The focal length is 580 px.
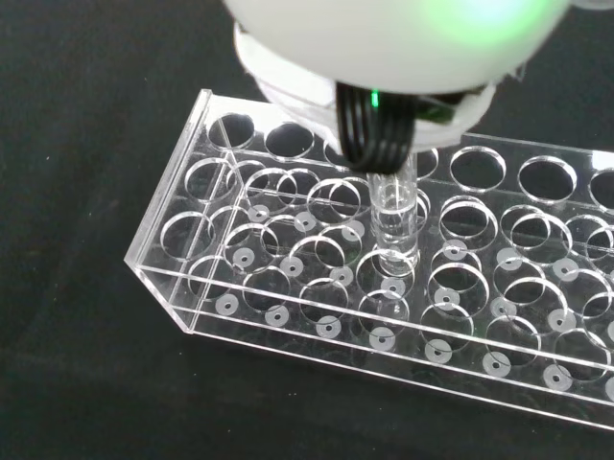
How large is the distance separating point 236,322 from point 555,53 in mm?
230

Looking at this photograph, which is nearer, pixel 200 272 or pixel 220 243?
pixel 200 272

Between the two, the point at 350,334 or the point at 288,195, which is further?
the point at 288,195

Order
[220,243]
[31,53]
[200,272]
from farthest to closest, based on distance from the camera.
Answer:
[31,53], [220,243], [200,272]

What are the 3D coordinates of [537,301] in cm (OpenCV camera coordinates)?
(9.9, 3.1, 25.7)

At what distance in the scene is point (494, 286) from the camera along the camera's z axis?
0.854 ft

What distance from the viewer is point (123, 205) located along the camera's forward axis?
11.88 inches

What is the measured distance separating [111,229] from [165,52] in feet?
0.400

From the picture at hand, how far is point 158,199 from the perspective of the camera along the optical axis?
21.3 cm

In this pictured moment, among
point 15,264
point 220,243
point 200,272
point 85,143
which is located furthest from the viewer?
point 85,143

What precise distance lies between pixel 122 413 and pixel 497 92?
0.807 ft

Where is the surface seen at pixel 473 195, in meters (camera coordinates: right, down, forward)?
(0.063, -0.014, 0.227)

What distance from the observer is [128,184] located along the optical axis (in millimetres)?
308

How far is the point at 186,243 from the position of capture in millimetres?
227

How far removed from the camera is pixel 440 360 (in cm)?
24.8

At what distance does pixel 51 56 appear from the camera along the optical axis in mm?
358

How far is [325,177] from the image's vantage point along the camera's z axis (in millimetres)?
289

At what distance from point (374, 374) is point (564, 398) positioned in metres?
0.076

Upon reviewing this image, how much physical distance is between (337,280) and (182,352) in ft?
0.249

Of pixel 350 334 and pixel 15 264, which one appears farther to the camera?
pixel 15 264

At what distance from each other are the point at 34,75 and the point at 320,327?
0.235m

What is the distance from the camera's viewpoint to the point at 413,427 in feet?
0.781

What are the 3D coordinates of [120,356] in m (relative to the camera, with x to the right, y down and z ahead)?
(-0.084, 0.056, 0.262)
